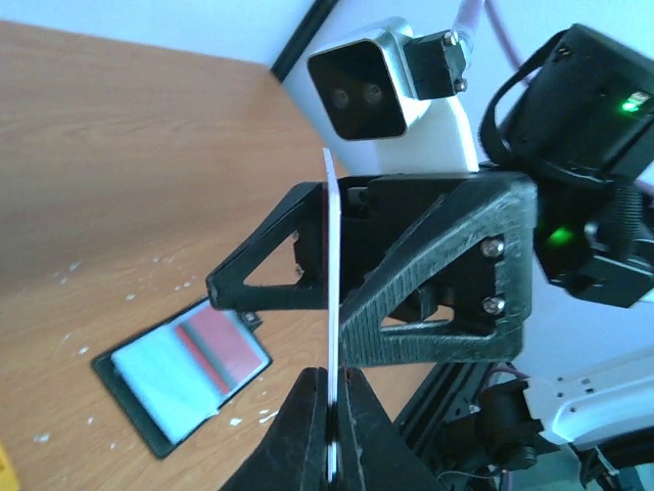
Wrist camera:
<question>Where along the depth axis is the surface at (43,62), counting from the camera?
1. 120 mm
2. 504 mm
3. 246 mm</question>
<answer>2</answer>
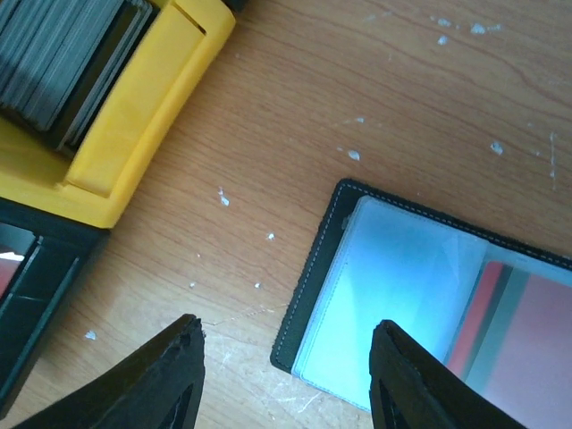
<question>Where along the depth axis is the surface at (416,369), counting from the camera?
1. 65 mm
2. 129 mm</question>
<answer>1</answer>
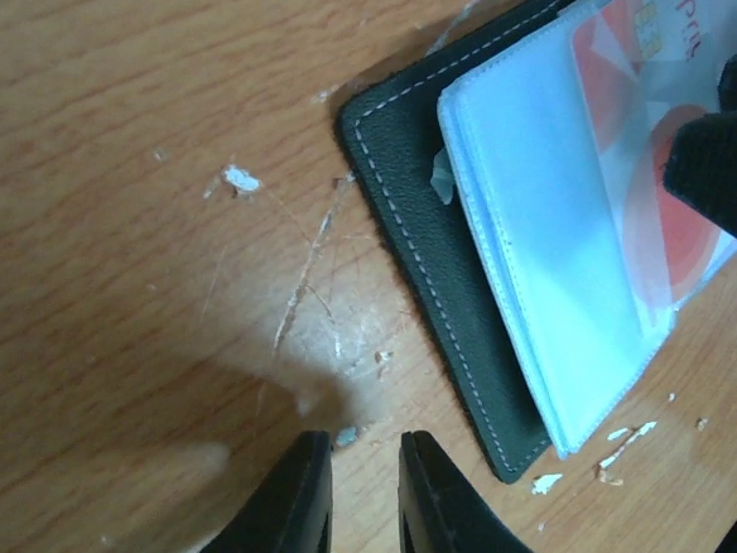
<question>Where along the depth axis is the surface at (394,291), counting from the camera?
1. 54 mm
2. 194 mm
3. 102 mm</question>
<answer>3</answer>
